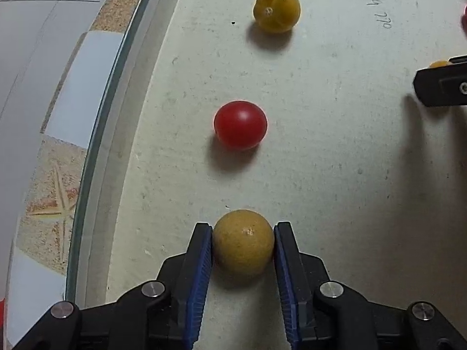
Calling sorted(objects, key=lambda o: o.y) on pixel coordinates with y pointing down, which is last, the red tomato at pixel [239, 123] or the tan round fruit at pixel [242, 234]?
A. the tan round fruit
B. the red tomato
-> A
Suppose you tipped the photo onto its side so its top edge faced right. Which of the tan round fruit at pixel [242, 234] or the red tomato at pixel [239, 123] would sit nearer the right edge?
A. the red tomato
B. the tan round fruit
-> A
